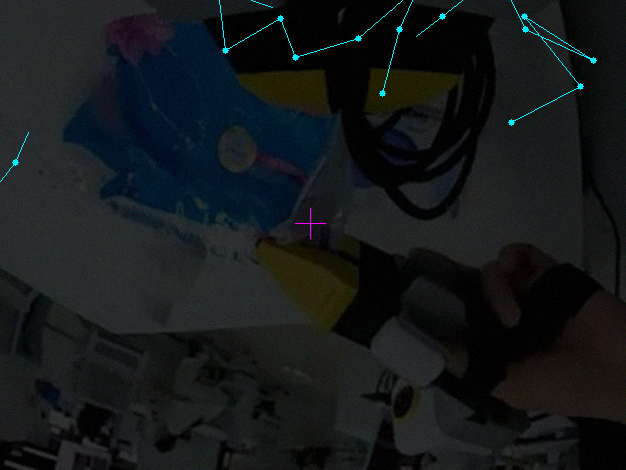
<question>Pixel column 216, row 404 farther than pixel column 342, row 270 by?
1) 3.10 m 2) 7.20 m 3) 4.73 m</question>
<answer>1) 3.10 m</answer>
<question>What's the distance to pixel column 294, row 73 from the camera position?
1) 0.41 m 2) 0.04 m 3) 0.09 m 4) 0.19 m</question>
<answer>3) 0.09 m</answer>
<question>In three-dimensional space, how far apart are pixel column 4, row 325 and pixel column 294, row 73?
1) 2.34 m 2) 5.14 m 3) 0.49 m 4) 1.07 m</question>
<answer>1) 2.34 m</answer>
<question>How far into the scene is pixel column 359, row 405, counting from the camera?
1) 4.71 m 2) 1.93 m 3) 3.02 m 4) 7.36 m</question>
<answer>2) 1.93 m</answer>
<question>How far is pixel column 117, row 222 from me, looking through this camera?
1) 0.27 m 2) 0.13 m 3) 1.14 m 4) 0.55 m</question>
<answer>4) 0.55 m</answer>
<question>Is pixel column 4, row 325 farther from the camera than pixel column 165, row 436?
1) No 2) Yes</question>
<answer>1) No</answer>
